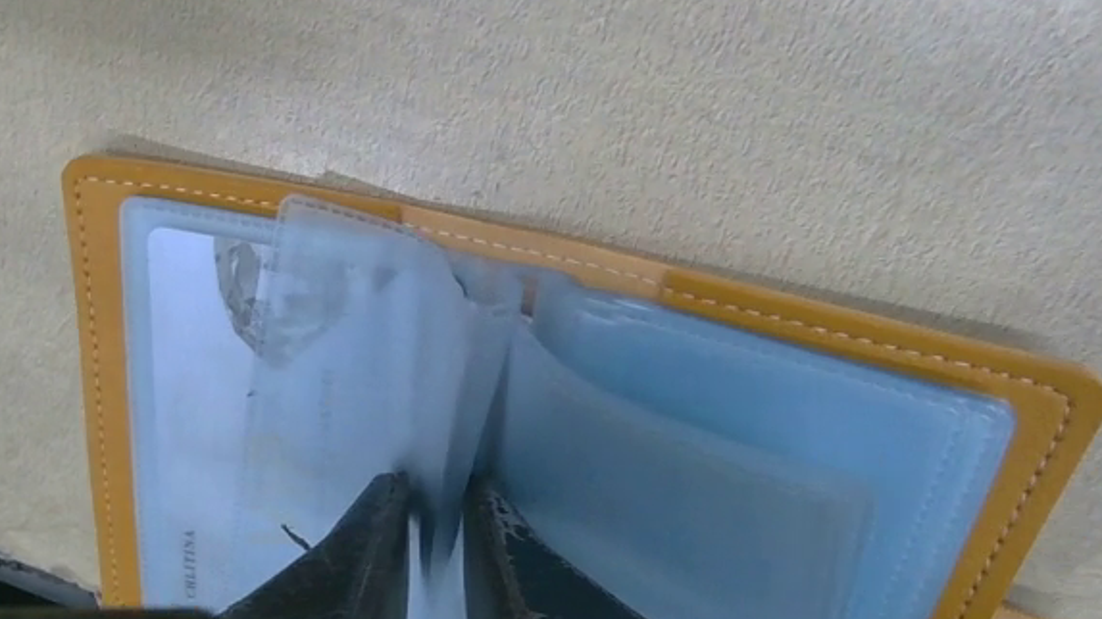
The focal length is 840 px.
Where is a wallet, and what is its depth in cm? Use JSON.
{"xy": [787, 458], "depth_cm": 12.7}
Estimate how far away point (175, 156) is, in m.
0.141
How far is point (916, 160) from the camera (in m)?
0.113
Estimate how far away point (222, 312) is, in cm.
14.5
